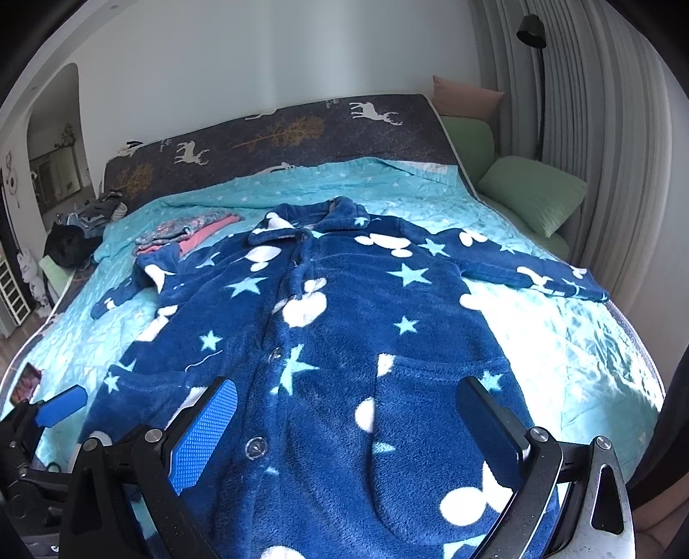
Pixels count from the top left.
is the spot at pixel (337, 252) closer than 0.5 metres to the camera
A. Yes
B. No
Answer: A
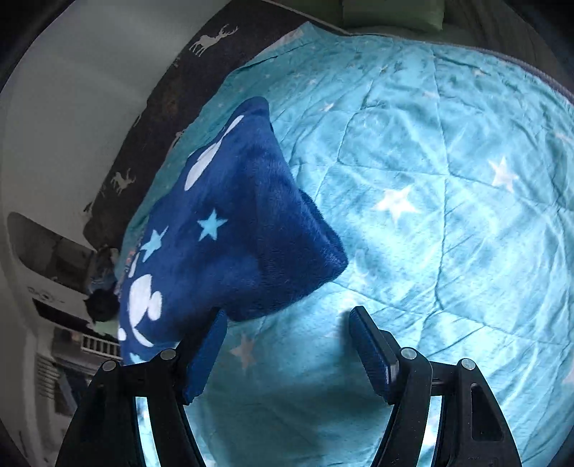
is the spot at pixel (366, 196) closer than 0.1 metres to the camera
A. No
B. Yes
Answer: A
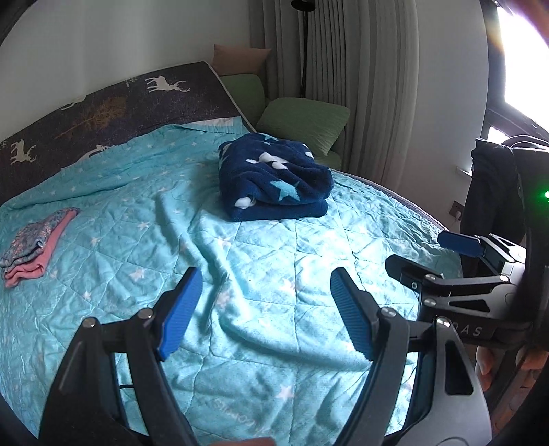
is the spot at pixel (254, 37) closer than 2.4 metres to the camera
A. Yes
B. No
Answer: A
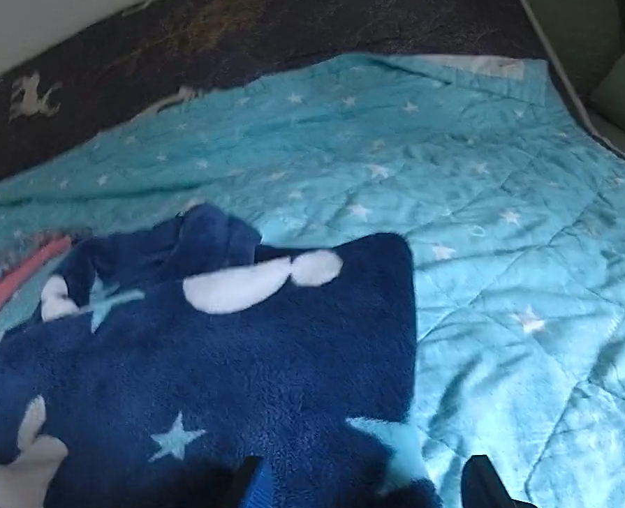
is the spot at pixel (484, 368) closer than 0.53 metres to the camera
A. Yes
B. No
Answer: A
